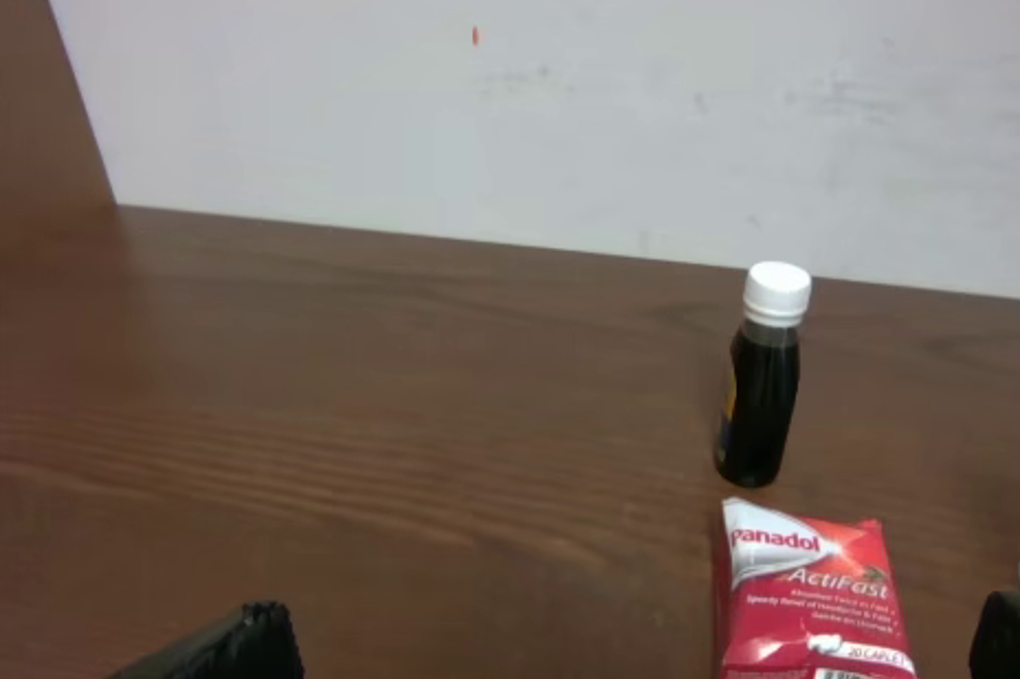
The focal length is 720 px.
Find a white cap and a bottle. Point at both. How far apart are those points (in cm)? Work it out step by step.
White cap: at (777, 282), depth ≈ 31.9 cm
Bottle: at (757, 412), depth ≈ 34.5 cm
Offset in the image plane ≈ 5.9 cm
Depth offset = 34.5 − 31.9 = 2.6 cm
Straight-line distance = √(offset in the image plane² + depth offset²) = √(5.9² + 2.6²) = 6.4 cm
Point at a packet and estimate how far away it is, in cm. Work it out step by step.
Pixel: (812, 633)
Edges: (718, 604), (904, 633)
Size in the image = √((904 − 718)² + (633 − 604)²) = 188 px
Real size ≈ 6.8 cm
Depth = focal length × real size / size in the image = 720 × 6.8 / 188 = 26.0 cm
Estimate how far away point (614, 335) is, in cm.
50.0
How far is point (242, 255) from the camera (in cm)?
58.3
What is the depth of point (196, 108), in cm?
60.0
